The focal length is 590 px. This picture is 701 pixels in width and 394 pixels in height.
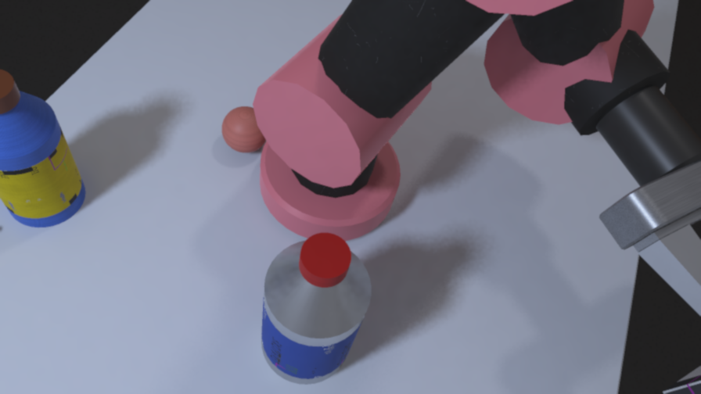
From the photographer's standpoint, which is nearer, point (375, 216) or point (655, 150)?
point (655, 150)

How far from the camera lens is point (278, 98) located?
409 mm

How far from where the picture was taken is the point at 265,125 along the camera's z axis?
442mm

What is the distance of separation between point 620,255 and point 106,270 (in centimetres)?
45.6

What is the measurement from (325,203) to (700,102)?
6.895 feet

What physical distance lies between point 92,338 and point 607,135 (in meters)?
0.41

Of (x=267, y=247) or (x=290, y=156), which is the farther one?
(x=267, y=247)

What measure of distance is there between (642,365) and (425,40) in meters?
1.50

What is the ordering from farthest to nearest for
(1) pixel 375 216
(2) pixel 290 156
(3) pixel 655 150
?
(1) pixel 375 216
(2) pixel 290 156
(3) pixel 655 150

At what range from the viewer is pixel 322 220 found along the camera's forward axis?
0.49 metres

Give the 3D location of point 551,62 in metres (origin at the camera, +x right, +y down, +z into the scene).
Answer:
(0.144, -0.096, 0.422)

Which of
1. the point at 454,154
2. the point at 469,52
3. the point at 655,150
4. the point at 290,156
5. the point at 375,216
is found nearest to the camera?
the point at 655,150

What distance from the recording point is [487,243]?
54.0 cm

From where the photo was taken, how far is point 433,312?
1.625 ft

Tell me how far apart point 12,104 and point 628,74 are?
418 mm

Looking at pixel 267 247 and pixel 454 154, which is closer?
pixel 267 247

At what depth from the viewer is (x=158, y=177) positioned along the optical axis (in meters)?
0.53

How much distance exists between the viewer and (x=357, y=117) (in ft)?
1.29

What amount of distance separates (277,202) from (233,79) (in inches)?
6.91

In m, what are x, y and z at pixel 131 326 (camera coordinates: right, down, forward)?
(-0.168, 0.099, 0.452)

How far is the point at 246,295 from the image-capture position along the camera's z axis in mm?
479

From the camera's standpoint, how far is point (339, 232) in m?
0.50

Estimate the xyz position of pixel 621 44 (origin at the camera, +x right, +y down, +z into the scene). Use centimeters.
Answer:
(18.9, -10.6, 41.3)
